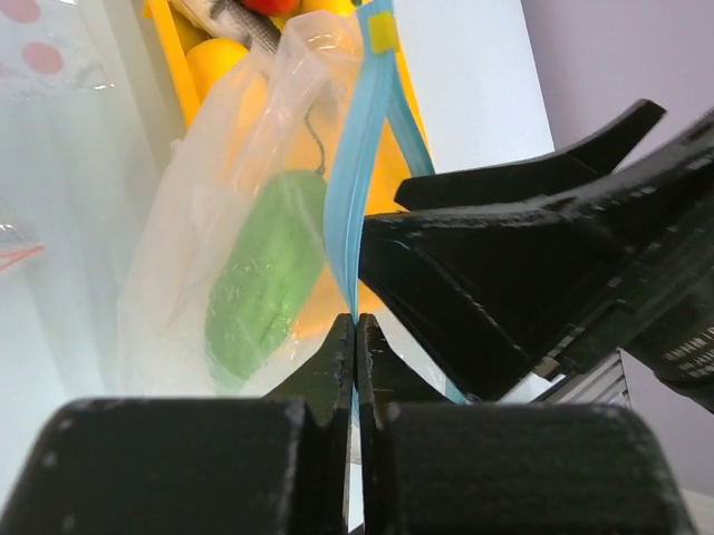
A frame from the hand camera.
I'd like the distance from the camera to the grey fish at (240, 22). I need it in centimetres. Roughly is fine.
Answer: Maybe 39 centimetres.
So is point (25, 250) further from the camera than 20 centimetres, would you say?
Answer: Yes
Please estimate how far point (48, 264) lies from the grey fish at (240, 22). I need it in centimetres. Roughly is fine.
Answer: Straight line: 26 centimetres.
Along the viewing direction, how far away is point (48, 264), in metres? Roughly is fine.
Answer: Maybe 0.33 metres.
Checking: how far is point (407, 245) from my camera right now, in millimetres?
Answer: Estimated at 145 millimetres.
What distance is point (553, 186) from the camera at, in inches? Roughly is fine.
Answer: I'd say 8 inches.
